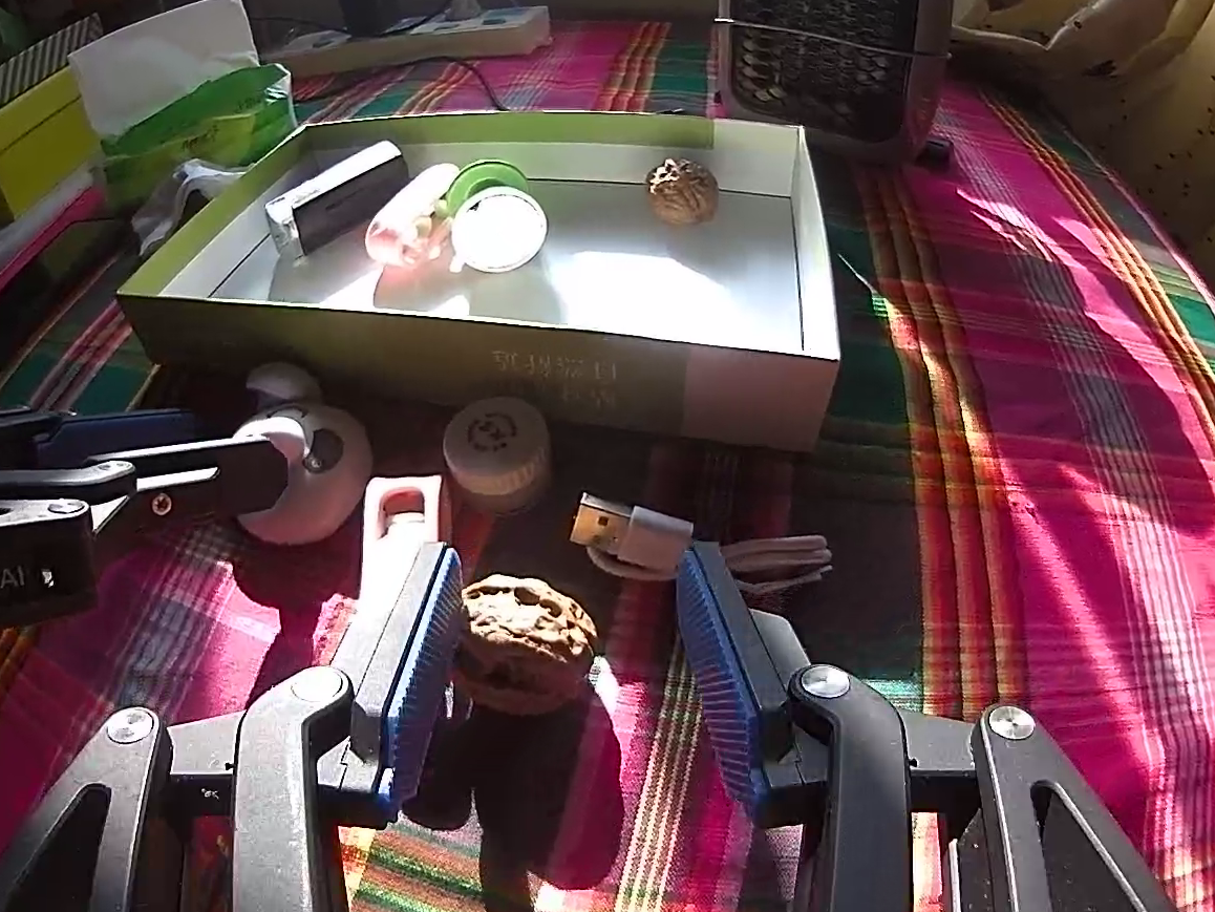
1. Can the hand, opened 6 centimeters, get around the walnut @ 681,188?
yes
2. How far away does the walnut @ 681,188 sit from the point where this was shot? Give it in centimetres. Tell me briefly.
From the lens, the walnut @ 681,188 is about 23.6 centimeters away.
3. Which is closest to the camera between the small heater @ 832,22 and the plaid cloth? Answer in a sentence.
In the depth comparison of the small heater @ 832,22 and the plaid cloth, the closer one is the plaid cloth.
